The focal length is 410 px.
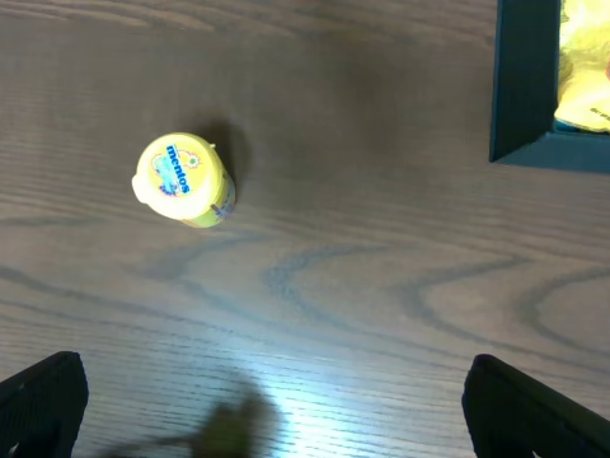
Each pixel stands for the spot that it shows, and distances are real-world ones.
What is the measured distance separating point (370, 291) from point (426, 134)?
0.14 metres

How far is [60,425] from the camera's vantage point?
8.2cm

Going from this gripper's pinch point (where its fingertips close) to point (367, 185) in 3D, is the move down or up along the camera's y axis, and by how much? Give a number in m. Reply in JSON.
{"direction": "up", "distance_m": 0.071}

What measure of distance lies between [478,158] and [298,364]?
23.0 centimetres

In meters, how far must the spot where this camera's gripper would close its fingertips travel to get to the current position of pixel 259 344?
0.25

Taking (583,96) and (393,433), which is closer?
(583,96)

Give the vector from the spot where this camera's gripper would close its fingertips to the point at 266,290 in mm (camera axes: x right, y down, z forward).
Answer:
(-24, 18, 249)

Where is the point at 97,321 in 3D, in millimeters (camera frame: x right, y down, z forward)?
(-176, 78, 336)

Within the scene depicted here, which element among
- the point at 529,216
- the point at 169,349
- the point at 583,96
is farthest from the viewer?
the point at 529,216

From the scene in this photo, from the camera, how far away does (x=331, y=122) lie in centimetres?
36.0

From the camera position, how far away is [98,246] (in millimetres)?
342

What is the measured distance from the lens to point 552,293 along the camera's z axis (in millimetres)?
352

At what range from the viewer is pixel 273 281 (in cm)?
34.5

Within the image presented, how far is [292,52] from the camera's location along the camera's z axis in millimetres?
365

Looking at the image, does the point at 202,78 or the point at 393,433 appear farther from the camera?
the point at 202,78

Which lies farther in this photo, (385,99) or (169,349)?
(385,99)

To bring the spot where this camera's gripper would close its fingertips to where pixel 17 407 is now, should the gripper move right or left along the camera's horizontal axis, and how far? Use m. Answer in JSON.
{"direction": "left", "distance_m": 0.042}

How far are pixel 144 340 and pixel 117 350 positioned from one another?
0.02 meters

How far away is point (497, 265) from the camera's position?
1.158 feet

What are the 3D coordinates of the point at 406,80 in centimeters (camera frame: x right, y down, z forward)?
(8.7, -12.9, 36.6)

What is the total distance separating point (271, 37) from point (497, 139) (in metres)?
0.21

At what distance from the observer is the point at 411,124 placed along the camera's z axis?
1.190ft

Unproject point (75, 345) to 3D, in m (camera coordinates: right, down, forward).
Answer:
(-0.194, 0.099, 0.333)

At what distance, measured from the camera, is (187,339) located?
0.34m

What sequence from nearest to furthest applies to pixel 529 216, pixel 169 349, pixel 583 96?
1. pixel 583 96
2. pixel 169 349
3. pixel 529 216

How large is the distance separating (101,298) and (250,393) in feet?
0.49

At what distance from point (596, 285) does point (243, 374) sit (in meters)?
0.30
